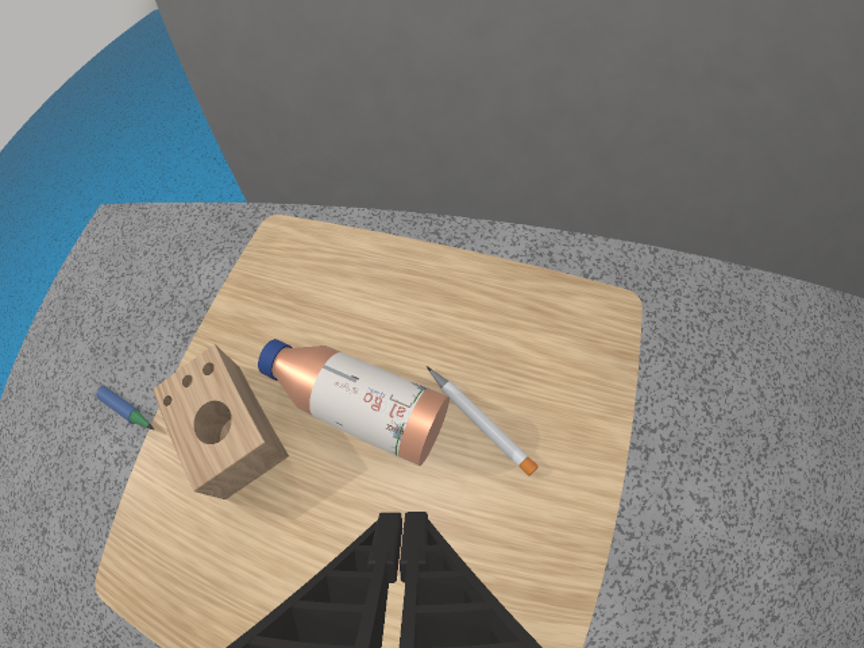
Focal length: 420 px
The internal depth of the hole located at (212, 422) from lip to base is 4.1 centimetres.
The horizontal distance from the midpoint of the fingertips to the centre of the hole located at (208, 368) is 19.7 centimetres.
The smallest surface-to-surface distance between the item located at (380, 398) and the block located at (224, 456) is 1.8 centimetres.
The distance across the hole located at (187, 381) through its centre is 1.0 centimetres.
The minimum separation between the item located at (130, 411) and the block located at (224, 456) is 3.3 centimetres.
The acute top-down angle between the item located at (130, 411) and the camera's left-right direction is 20°.
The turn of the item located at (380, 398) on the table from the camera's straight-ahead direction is 61°.
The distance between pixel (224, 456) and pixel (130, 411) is 14.0 centimetres.
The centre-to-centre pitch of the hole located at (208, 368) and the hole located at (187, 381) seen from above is 2.1 centimetres.
